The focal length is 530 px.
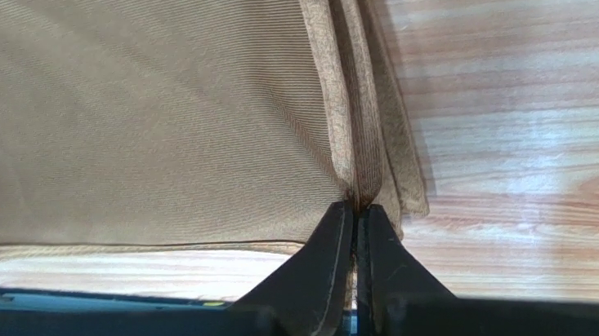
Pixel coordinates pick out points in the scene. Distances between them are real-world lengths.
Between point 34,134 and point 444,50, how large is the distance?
0.145 metres

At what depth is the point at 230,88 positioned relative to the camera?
151 millimetres

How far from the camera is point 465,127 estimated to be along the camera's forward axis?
13.9cm

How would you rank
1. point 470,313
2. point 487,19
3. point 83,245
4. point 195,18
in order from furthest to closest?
point 83,245 > point 195,18 > point 487,19 > point 470,313

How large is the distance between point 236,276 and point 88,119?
0.297ft

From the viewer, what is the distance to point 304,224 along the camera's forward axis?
7.38 inches

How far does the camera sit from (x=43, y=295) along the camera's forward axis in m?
0.294

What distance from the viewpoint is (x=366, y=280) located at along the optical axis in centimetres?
9.0

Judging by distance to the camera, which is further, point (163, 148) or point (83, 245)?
point (83, 245)

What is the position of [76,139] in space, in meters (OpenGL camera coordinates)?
(-0.076, 0.010, -0.189)

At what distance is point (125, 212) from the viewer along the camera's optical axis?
8.34 inches

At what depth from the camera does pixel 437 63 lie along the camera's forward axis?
0.127 meters

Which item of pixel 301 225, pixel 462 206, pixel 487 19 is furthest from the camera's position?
pixel 301 225

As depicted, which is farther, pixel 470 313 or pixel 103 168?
pixel 103 168

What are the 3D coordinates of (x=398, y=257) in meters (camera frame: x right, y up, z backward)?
(0.019, -0.017, -0.100)

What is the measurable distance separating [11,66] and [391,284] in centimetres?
14.3

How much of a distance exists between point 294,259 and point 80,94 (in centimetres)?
10.6

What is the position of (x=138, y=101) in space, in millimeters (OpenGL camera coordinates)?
(-49, 21, -167)

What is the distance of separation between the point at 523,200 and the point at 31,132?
166 millimetres

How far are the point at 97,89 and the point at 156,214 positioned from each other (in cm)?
5.8

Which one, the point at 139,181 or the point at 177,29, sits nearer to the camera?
the point at 177,29

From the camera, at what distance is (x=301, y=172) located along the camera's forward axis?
16.7 centimetres

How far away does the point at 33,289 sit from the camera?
29.1 centimetres
